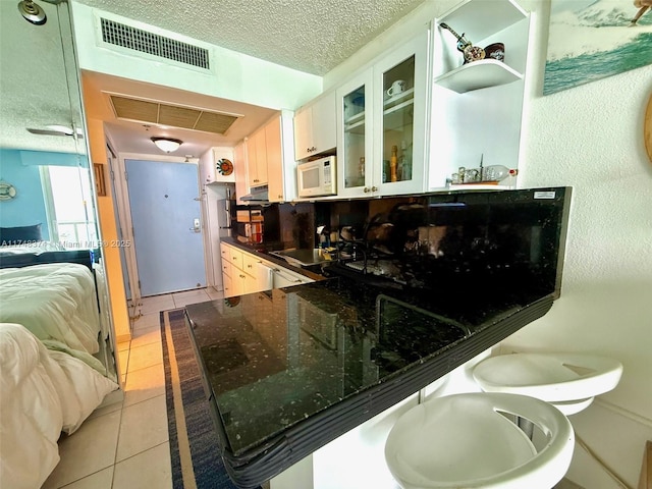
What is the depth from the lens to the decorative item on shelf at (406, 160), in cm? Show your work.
Opposite edges: (405, 140), (404, 181)
Physical size parallel to the image plane ≈ 21.0 cm
Size in the image = √((405 - 404)² + (181 - 140)²) = 41 px
Focal length ≈ 270 px
Distance = focal length × physical size / size in the image = 270 × 21.0 / 41 = 138.3 cm
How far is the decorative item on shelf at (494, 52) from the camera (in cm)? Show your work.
Opposite edges: (484, 52), (505, 52)
Physical size parallel to the image plane ≈ 8.6 cm
Size in the image = 505 - 484 = 21 px
Distance = focal length × physical size / size in the image = 270 × 8.6 / 21 = 110.6 cm
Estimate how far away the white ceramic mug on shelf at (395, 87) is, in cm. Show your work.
Opposite edges: (386, 92), (405, 84)
Physical size parallel to the image plane ≈ 10.2 cm
Size in the image = √((405 - 386)² + (92 - 84)²) = 21 px
Distance = focal length × physical size / size in the image = 270 × 10.2 / 21 = 131.1 cm
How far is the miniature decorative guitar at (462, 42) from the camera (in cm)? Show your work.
Opposite edges: (443, 22), (470, 63)
Physical size parallel to the image plane ≈ 19.8 cm
Size in the image = √((470 - 443)² + (63 - 22)²) = 49 px
Distance = focal length × physical size / size in the image = 270 × 19.8 / 49 = 109.1 cm
